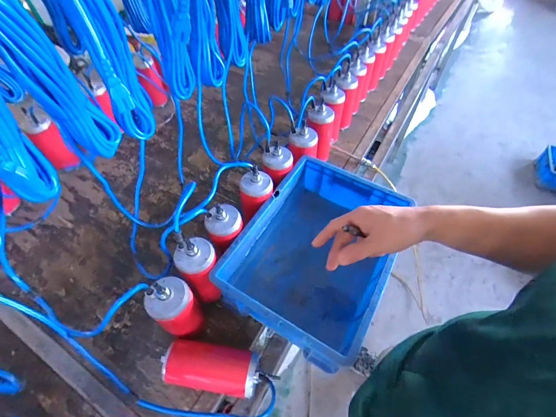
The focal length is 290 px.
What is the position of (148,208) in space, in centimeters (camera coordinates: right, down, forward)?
(-37.3, -0.1, 82.3)

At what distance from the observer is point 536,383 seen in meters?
0.197

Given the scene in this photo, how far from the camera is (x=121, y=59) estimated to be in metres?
0.436

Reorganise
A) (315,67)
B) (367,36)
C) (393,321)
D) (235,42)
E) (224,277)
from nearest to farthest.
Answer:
(224,277) < (235,42) < (367,36) < (315,67) < (393,321)

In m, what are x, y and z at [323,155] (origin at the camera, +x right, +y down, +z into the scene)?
(0.152, -0.178, 0.956)

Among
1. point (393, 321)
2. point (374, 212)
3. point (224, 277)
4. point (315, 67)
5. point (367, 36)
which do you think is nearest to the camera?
point (374, 212)

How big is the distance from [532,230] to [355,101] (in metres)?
1.097

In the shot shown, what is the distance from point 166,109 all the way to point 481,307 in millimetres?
1679

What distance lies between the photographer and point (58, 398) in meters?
0.553

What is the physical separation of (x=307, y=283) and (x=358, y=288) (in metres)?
0.119

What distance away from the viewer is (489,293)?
138.3cm

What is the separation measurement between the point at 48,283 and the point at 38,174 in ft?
1.384

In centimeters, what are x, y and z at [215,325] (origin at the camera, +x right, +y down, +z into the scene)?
(-13.8, 25.9, 63.3)

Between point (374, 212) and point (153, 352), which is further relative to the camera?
point (153, 352)

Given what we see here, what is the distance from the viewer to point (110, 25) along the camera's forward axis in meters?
0.397

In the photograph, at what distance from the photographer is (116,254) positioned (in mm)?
743

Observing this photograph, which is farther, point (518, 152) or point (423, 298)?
point (518, 152)

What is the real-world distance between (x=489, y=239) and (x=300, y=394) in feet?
3.699

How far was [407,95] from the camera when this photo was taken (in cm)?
113.6

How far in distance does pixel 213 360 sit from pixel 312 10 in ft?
5.569

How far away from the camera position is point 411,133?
2.088 metres

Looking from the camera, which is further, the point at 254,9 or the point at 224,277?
the point at 254,9

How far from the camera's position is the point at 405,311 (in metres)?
1.433
